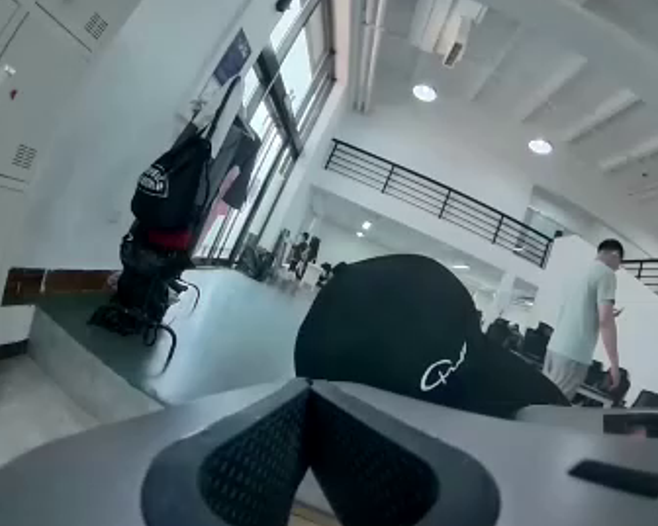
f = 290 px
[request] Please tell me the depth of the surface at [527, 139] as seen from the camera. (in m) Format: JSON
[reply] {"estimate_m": 6.35}
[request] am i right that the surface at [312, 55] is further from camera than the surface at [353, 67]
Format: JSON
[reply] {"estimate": false}
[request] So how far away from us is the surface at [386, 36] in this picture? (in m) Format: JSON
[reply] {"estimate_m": 4.83}
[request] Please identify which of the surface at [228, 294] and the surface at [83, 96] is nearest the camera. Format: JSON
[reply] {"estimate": "surface at [83, 96]"}
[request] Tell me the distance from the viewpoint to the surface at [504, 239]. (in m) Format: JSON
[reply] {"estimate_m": 6.62}
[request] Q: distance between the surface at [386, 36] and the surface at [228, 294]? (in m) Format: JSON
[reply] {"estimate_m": 5.58}
